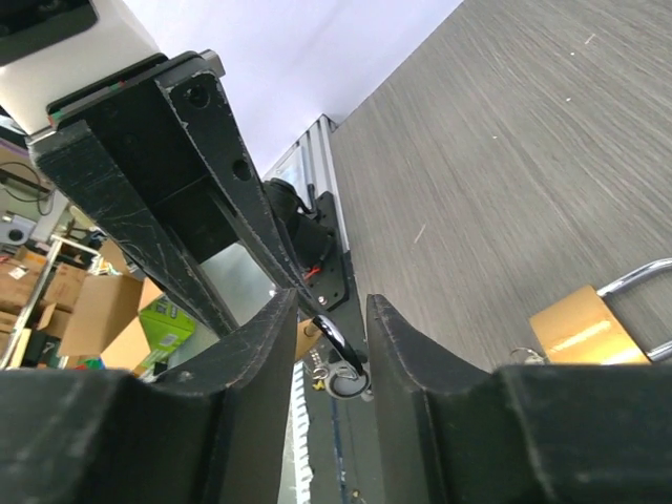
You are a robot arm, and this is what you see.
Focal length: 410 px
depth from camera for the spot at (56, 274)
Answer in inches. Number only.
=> 144.5
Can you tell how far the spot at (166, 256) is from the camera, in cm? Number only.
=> 16.4
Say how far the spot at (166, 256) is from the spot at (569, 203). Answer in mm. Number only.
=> 312
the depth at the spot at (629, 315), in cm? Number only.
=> 27.0
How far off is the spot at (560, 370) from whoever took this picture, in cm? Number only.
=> 3.4
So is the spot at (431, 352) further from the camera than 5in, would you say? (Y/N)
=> N
